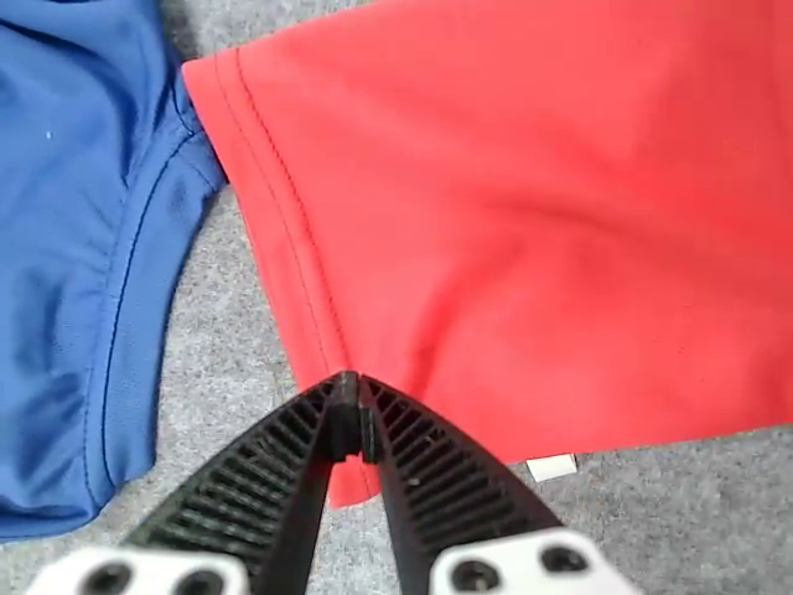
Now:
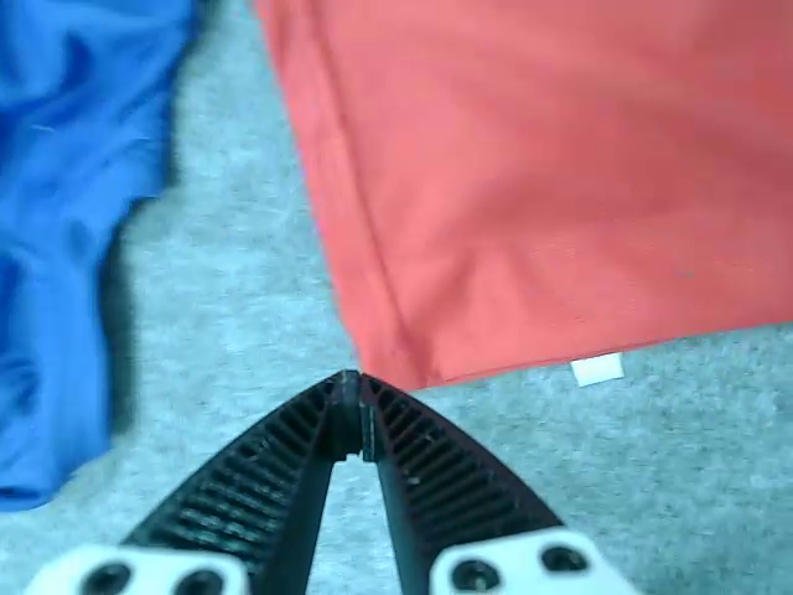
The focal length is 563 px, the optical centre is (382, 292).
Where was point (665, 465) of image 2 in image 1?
[613, 552]
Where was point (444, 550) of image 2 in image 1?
on the gripper
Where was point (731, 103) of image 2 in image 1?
[652, 198]
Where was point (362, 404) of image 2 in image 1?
on the gripper
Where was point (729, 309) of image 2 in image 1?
[664, 395]
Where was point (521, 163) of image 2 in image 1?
[454, 252]
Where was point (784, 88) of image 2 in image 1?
[704, 183]
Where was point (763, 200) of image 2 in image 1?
[690, 289]
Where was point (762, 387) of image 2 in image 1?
[704, 474]
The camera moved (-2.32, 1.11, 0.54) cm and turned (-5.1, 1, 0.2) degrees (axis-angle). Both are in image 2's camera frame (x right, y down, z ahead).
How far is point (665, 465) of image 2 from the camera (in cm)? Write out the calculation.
Match in image 1: (613, 552)
Lens distortion: small
Corrected for the turn = (613, 552) rotated by (5.1, -1, -0.2) degrees = (594, 491)
Parallax in x = 594 - 665 = -71 px
Pixels from centre = 594 - 382 = 212 px
Depth = (focal length * move right - pixels from centre * move ahead) / parallax = (563 * (-2.32) - 212 * 0.54) / (-71) = (-1306.16 - 114.48) / (-71) = -1420.64 / (-71) = 20.0 cm
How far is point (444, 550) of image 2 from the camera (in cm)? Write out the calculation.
Match in image 1: it moves with the camera, so can't triangulate
Depth by eye ~ 7.8 cm
